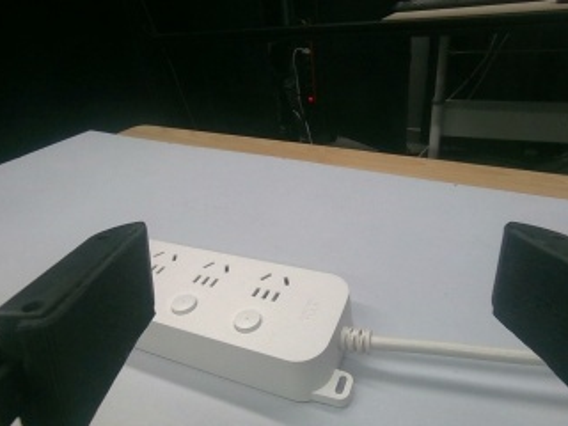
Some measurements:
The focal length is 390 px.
The estimated depth of point (331, 36) from the camera is 1.13m.
From the lens, point (220, 103) is about 1.86m away.
In this image, the depth of point (453, 118) is roughly 1.62m.
In camera coordinates, point (355, 176) has a depth of 0.42m.
When point (545, 139) and point (276, 366) are compared by distance to the camera, the closer is point (276, 366).
Relative to the camera, point (215, 103) sits at a depth of 1.88m.
The distance from point (331, 36) to point (220, 103) is 0.85m.
